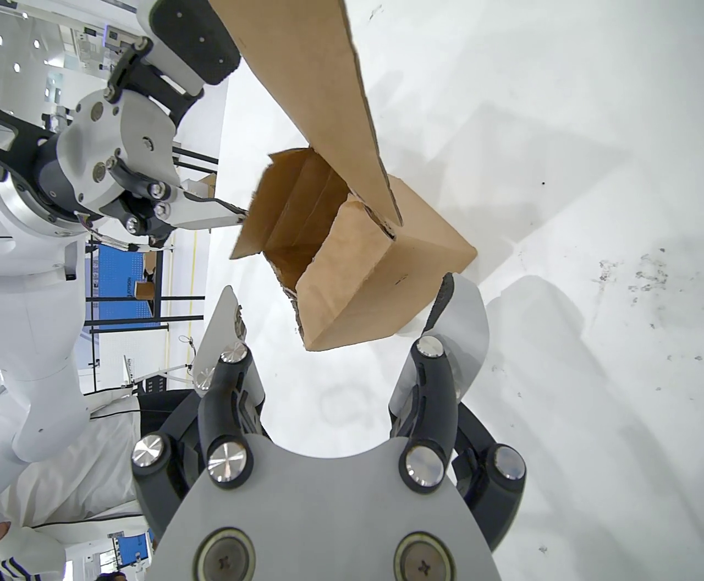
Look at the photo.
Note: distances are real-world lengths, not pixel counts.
spatial distance the point at [482, 22] to the point at [188, 269] = 118.9 in
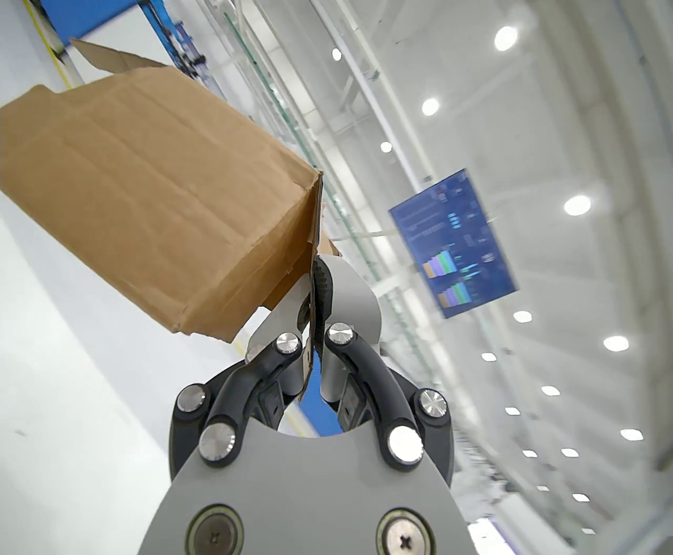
spatial distance the point at [381, 98] to the point at [469, 366] = 199.8 in
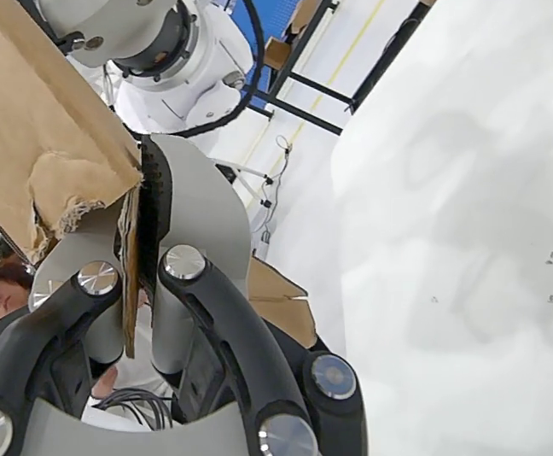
spatial distance the point at [480, 48] to the point at [459, 299] = 8.2 in
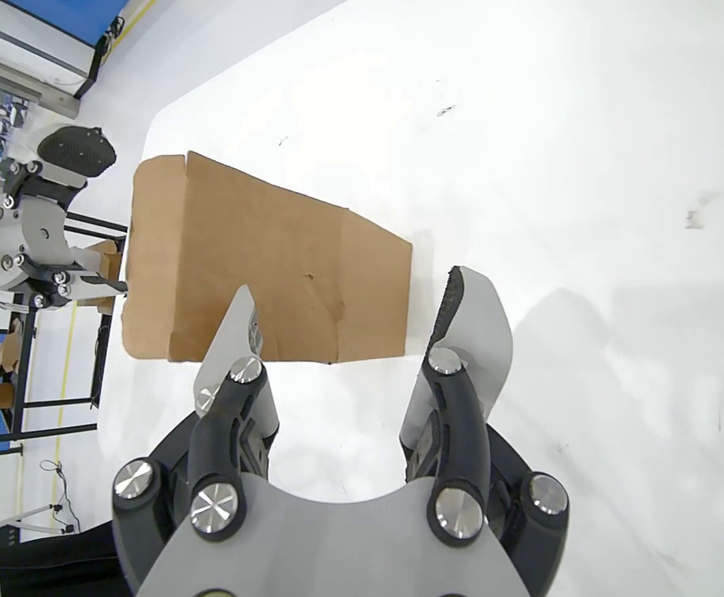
spatial distance the point at [176, 128] to the point at [649, 233] = 23.2 in
